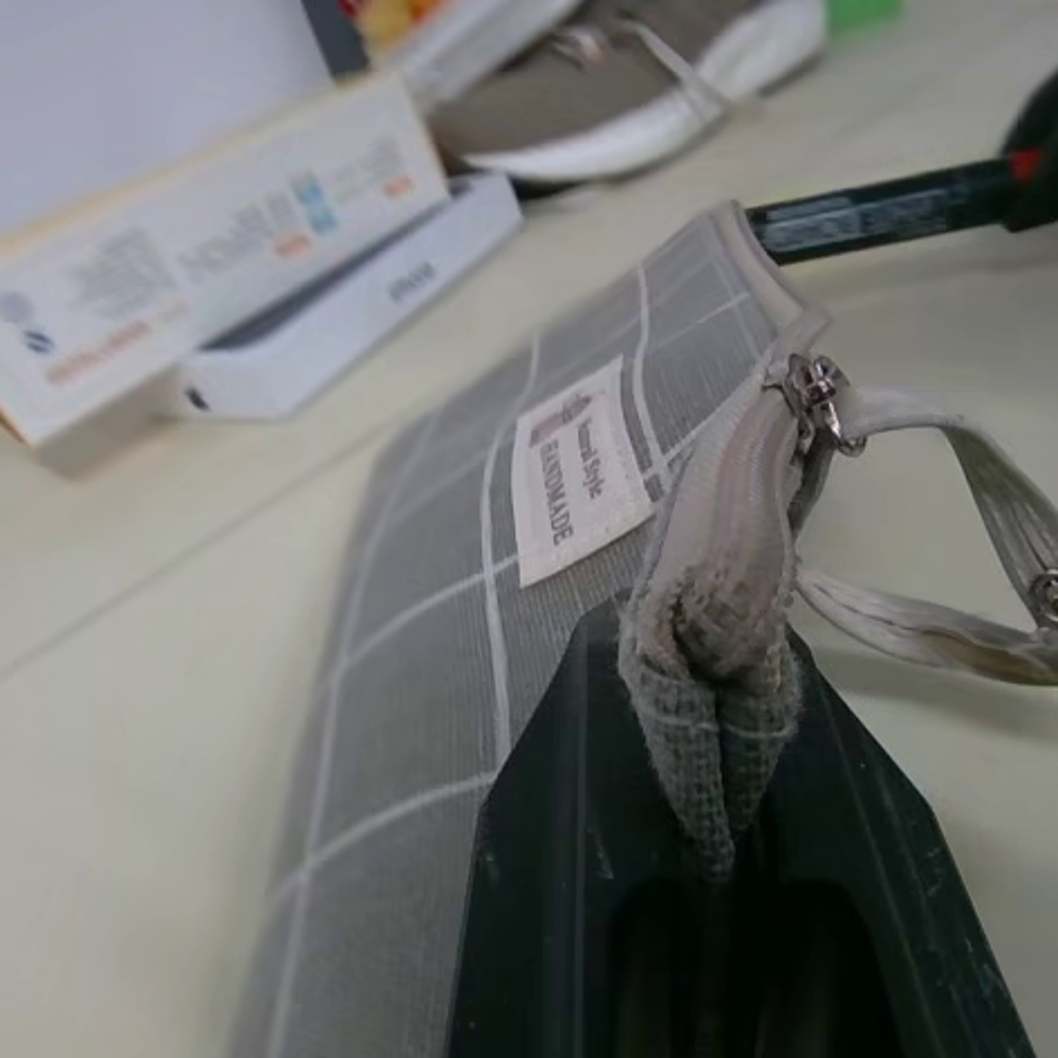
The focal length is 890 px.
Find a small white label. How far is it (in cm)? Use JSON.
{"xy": [579, 494], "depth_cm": 14.8}
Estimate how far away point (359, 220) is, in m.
0.38
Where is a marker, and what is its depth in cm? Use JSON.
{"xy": [953, 200], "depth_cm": 23.1}
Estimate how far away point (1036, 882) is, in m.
0.11
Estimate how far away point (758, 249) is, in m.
0.17
